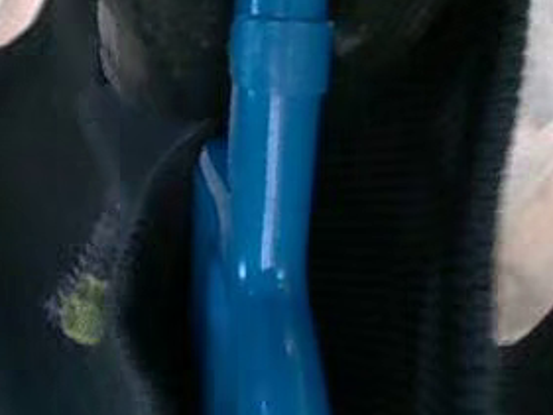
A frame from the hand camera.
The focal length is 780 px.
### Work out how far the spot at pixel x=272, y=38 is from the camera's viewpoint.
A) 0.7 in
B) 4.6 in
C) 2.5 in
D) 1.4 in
C)

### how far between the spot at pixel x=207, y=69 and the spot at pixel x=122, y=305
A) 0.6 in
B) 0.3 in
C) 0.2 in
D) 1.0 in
D)

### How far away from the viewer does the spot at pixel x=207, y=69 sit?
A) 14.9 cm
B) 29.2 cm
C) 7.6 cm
C)

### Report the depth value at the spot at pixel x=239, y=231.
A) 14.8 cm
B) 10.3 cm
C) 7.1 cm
C)

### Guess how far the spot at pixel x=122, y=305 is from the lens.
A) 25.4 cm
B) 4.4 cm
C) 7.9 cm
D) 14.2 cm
C)

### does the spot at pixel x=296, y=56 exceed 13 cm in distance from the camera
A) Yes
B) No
B)

